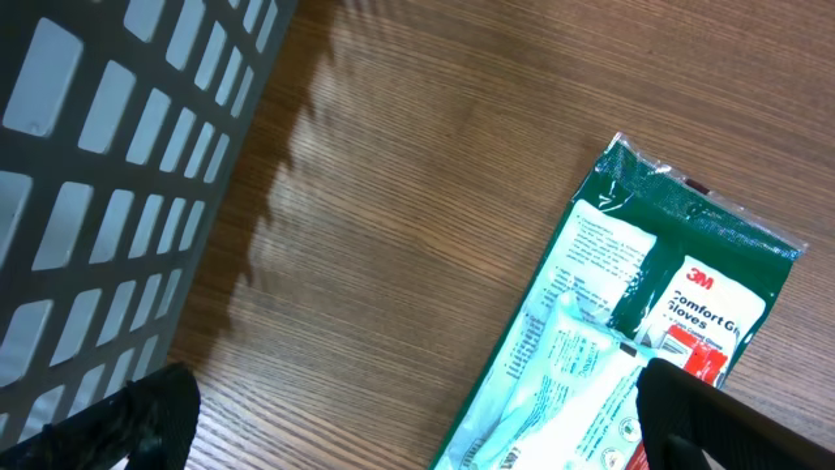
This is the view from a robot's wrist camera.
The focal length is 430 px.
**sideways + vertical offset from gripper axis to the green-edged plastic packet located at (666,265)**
right by 14.9 centimetres and down by 5.5 centimetres

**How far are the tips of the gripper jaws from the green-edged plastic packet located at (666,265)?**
21.8 centimetres

